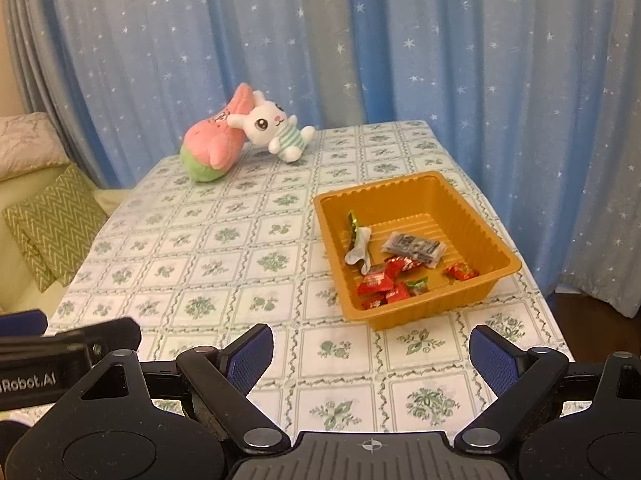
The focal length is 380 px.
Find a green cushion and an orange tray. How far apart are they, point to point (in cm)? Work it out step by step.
Green cushion: at (55, 225), depth ≈ 103.1 cm
Orange tray: at (420, 205), depth ≈ 61.2 cm
Offset in the image plane ≈ 126.8 cm
Depth offset = 103.1 - 61.2 = 41.9 cm
Distance = sqrt(offset in the image plane^2 + depth offset^2) = sqrt(126.8^2 + 41.9^2) = 133.5 cm
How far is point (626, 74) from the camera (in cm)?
81.7
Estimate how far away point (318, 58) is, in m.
0.904
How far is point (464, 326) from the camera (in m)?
0.425
